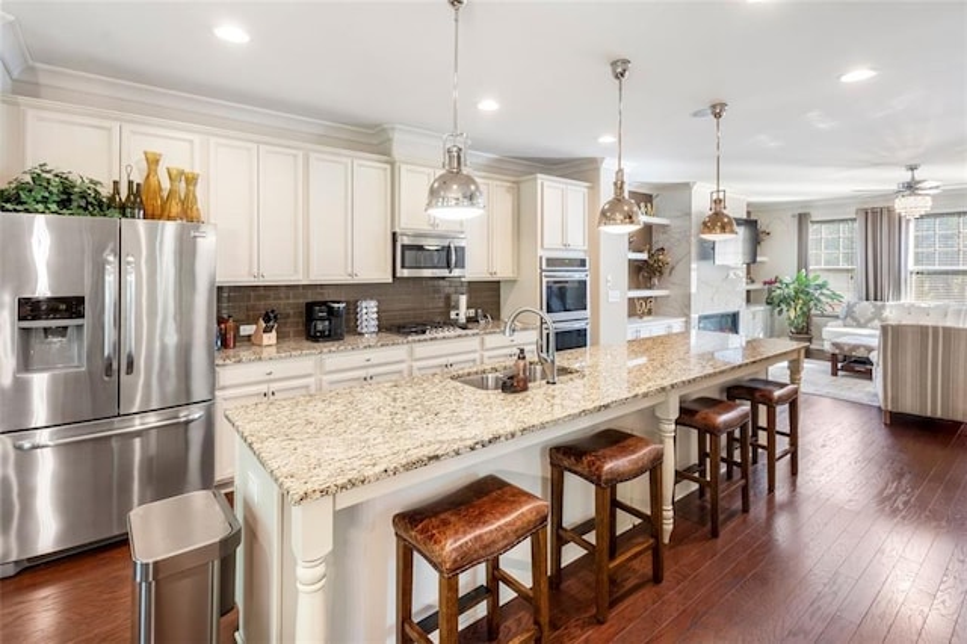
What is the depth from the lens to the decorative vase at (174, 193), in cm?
305.7
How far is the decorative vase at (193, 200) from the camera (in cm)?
313.7
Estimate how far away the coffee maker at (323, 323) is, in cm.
386.9
